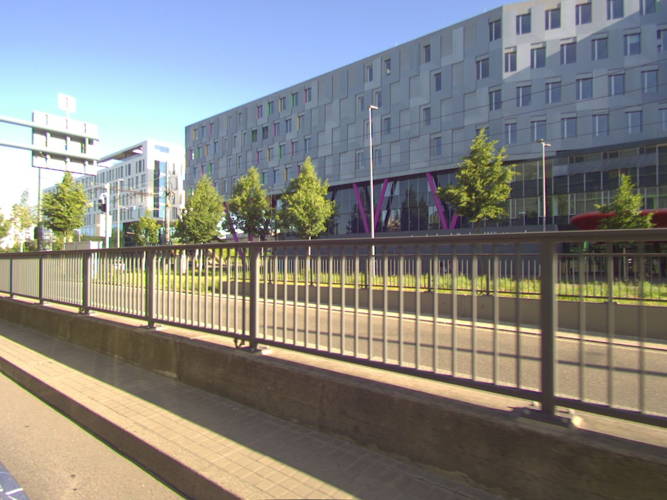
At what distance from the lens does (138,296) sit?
5.29m

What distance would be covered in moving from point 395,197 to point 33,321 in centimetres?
4955

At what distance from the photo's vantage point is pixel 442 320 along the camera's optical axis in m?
10.2

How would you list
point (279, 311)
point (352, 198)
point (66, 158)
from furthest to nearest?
point (352, 198) → point (66, 158) → point (279, 311)

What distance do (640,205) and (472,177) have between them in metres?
11.4

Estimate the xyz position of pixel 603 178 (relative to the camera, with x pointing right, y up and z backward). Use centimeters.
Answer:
(2520, 656, -4039)

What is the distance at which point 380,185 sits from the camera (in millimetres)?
55932

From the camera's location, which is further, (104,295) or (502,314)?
(502,314)

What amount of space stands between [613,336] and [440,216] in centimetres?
4161

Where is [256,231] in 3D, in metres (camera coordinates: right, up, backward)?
(-9.99, 2.36, -53.13)

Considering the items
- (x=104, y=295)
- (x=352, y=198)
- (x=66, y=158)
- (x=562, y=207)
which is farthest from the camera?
(x=352, y=198)

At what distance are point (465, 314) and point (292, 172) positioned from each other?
55644 millimetres

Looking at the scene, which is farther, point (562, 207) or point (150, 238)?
point (562, 207)

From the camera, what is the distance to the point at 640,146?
127 feet

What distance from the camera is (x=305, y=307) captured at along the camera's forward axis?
1246cm

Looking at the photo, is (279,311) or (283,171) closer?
(279,311)

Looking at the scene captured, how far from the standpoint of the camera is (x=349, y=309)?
12.0m

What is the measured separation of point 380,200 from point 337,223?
858 centimetres

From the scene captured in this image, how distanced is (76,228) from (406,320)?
2523 centimetres

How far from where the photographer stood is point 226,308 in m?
12.3

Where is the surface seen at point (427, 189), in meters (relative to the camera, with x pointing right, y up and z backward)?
(11.42, 7.14, -51.58)

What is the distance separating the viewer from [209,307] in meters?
12.7

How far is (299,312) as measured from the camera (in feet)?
38.5
